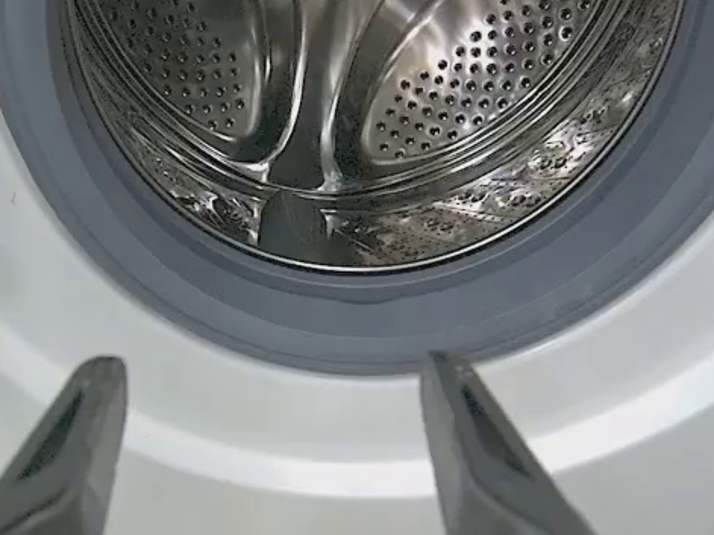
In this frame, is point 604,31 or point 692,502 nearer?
point 604,31

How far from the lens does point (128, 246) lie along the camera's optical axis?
1.182 ft

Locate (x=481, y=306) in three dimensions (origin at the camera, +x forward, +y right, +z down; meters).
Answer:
(0.404, 0.065, 0.022)

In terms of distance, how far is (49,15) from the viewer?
303 millimetres

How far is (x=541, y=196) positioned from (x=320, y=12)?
0.516ft

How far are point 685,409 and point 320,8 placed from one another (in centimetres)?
28.6

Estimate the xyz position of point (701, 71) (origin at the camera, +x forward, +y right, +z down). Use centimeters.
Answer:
(34.5, 14.9, -8.5)

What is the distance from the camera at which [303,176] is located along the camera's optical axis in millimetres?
435

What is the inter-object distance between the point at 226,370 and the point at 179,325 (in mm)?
39

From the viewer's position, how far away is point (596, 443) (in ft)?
1.393

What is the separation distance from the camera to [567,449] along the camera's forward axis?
430 millimetres

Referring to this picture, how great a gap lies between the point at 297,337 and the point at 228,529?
14.8cm

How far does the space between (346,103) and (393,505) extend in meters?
0.236

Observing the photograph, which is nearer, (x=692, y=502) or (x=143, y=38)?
(x=143, y=38)

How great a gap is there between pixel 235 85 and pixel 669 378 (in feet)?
0.934

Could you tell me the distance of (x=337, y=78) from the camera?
0.406 meters

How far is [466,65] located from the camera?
40.2 centimetres

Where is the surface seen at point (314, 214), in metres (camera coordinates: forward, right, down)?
(0.447, -0.027, -0.031)

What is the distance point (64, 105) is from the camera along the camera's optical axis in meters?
0.325

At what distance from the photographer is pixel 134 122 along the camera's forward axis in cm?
40.7
